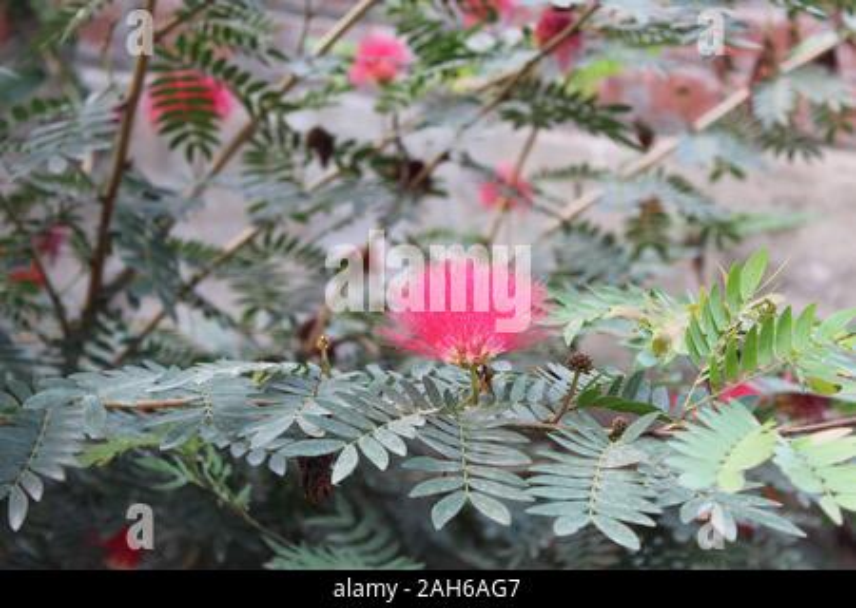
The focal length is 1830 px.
[INFO] est. length of the pink flower @ (465, 312) (inches): 1.9
